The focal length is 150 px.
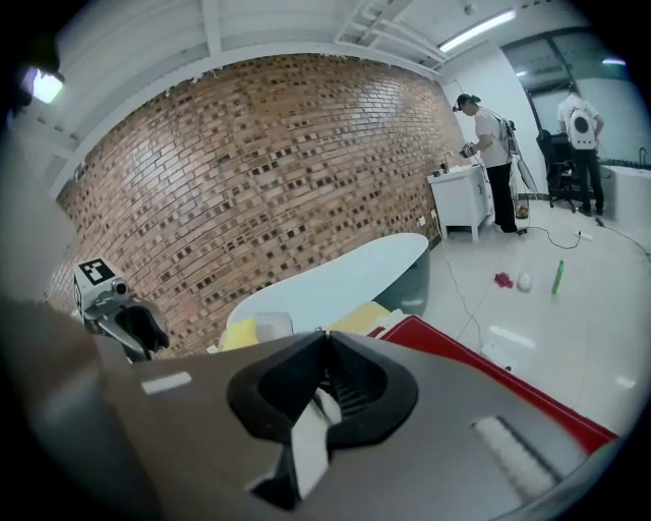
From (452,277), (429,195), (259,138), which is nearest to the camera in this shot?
(259,138)

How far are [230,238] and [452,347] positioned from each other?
1.136 m

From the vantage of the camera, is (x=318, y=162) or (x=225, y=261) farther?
(x=318, y=162)

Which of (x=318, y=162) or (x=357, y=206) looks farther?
(x=357, y=206)

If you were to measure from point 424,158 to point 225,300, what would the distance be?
2427mm

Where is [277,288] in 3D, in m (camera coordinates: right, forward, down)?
(-0.350, 0.990, 0.218)

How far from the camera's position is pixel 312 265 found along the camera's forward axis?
1155 mm

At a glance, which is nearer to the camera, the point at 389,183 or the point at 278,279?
the point at 278,279

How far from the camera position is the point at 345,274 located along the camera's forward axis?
1.086m

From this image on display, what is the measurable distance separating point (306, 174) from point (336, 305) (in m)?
0.933

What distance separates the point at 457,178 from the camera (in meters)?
1.233

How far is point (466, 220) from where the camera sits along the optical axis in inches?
54.11

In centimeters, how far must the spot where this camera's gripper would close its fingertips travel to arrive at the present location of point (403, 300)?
74.4

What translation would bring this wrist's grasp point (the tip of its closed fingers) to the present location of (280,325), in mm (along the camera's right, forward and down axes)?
(-73, 125, 59)

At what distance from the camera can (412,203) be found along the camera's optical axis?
145.7 centimetres

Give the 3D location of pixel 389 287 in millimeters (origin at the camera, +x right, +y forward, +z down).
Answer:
(253, 618, 132)

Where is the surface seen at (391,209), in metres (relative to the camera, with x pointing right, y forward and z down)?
(0.585, 1.359, -0.445)

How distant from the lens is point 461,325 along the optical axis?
74.2 cm

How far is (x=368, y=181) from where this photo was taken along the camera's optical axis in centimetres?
122.3

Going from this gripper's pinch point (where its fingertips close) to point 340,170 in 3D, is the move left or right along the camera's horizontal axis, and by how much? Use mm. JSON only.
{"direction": "right", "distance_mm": 94}

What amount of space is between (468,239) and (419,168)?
40.32 inches

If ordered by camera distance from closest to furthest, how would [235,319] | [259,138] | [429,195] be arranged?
[235,319] < [259,138] < [429,195]

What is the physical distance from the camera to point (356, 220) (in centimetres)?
123.5

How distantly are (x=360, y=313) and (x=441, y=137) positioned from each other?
2698 millimetres

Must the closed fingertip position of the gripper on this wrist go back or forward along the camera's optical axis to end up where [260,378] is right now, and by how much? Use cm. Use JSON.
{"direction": "back", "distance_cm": 5.4}

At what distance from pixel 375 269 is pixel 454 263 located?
36.26 inches

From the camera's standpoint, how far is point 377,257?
3.658ft
